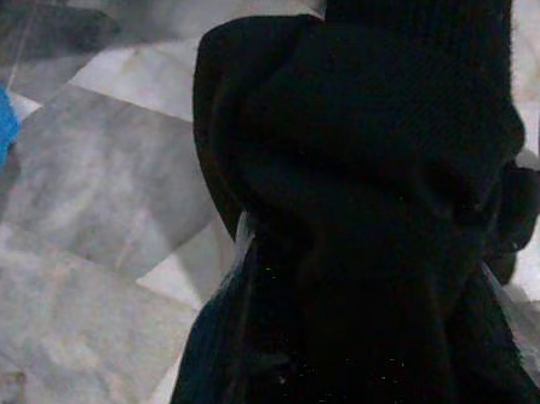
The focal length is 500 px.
Is the bunched black garment at (369, 205) nearer than 0.1 m to the camera or not? (Y/N) Answer: Y.
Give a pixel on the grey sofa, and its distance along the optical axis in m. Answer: I can't tell, because I don't see any grey sofa.
Of point (114, 82) and point (430, 107), which one is farther from the camera? Answer: Point (114, 82).
